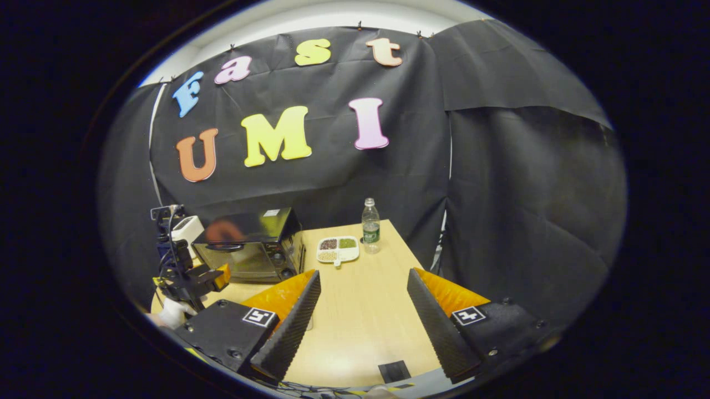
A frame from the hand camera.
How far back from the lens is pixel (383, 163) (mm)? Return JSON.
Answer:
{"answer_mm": 835}
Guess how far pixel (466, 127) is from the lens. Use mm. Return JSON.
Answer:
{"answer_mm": 651}
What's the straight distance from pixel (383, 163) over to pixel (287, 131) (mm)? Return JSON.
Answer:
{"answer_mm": 494}
